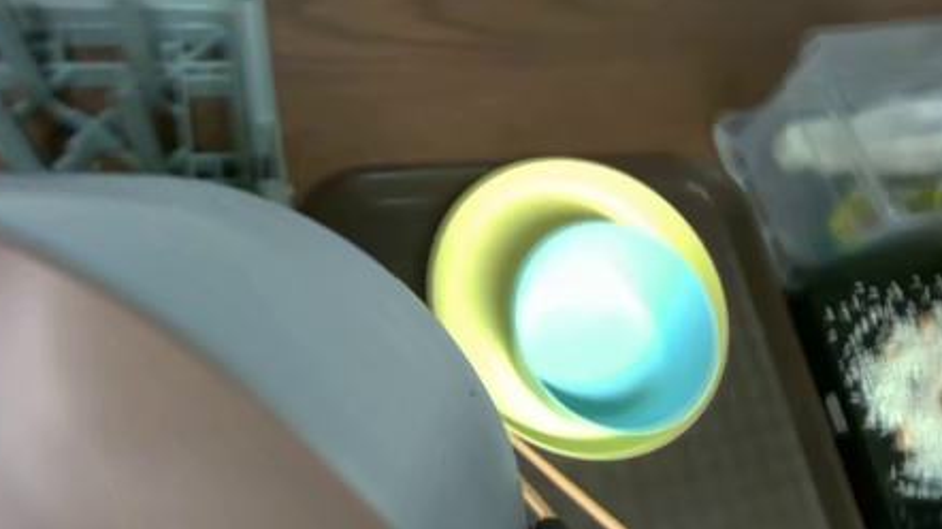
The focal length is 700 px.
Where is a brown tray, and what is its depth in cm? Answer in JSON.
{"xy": [734, 502], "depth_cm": 41.4}
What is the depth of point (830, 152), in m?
0.505
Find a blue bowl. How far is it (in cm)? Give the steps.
Position in the image: (614, 325)
Edge pixels: (616, 225), (616, 429)
Span in pixels = 429 − 225 = 204 px
Physical span ≈ 11.7 cm
Distance = focal length × physical span ÷ span in pixels = 700 × 11.7 ÷ 204 = 40.1 cm
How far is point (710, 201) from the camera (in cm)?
48.7
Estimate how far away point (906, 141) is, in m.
0.534
